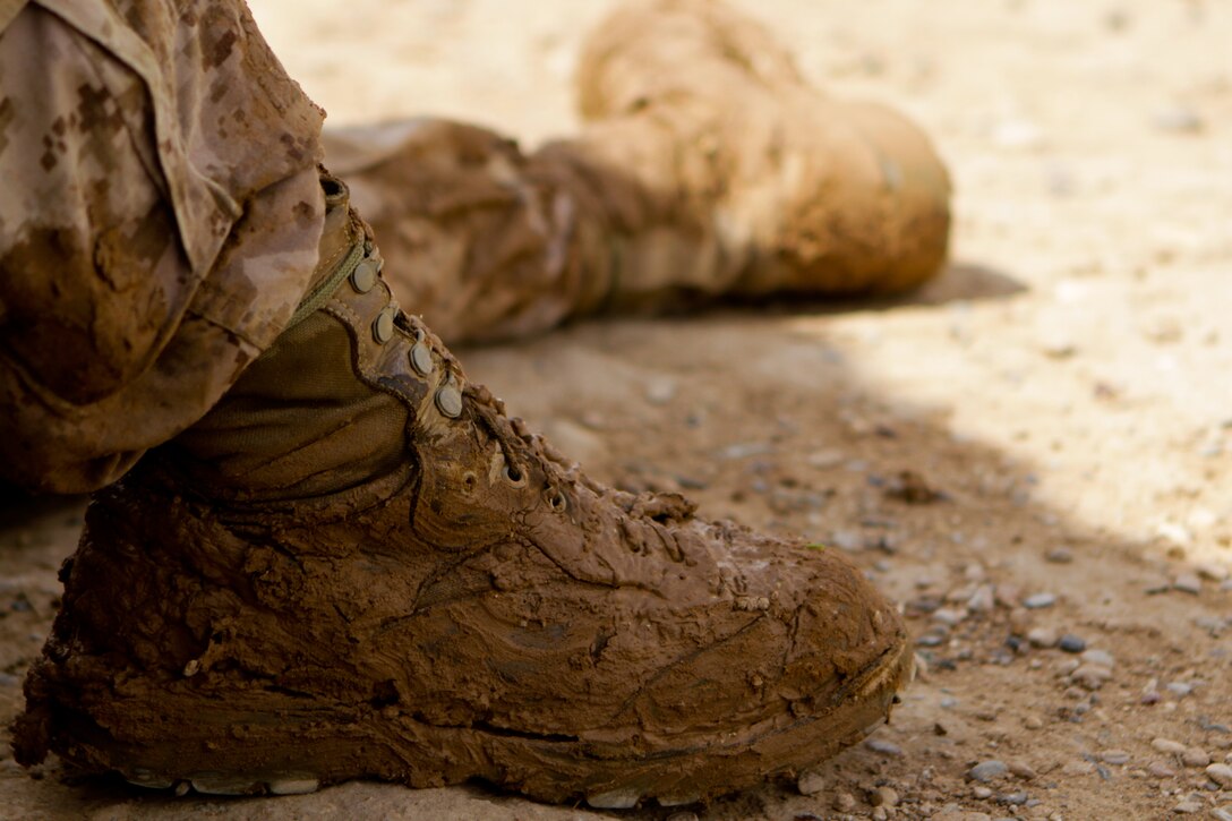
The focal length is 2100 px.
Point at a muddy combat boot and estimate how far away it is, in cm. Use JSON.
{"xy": [434, 597], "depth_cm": 71.5}
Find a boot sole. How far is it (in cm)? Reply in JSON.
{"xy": [479, 753], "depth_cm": 72.7}
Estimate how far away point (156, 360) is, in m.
0.626
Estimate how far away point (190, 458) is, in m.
0.682
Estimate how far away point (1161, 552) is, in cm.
95.1
